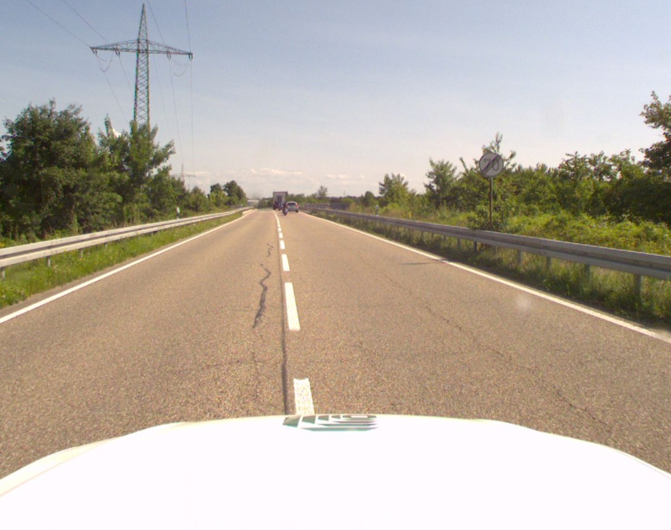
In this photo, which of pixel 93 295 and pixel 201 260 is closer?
pixel 93 295

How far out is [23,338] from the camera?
654 centimetres

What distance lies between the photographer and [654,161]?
18464 mm

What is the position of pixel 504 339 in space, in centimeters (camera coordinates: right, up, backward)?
(180, -77, -634)

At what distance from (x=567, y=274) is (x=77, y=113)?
92.7ft

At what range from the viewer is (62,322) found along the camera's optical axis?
7372 millimetres

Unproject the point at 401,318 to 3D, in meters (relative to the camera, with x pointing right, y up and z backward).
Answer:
(0.83, -0.65, -7.40)

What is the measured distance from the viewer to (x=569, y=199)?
2529cm

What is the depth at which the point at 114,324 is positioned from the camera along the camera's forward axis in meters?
7.33

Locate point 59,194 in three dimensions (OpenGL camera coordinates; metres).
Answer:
(-14.80, 3.76, -30.14)

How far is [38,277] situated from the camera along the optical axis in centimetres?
1009

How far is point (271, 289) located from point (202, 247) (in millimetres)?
10213

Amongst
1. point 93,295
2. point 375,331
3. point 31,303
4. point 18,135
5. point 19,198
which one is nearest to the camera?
point 375,331

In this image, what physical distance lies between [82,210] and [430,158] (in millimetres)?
24577

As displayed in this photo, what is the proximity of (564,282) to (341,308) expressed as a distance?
3.73 meters

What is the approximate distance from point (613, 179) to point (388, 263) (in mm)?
15658

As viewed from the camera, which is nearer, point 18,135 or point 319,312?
point 319,312

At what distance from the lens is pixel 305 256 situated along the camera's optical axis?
16013mm

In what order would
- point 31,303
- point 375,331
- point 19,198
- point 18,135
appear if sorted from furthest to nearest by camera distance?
point 19,198 > point 18,135 > point 31,303 > point 375,331

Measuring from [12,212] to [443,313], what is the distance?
2658 cm

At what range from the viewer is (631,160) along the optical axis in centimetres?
2457

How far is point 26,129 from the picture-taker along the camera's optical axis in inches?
1089

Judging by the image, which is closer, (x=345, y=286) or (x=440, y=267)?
(x=345, y=286)
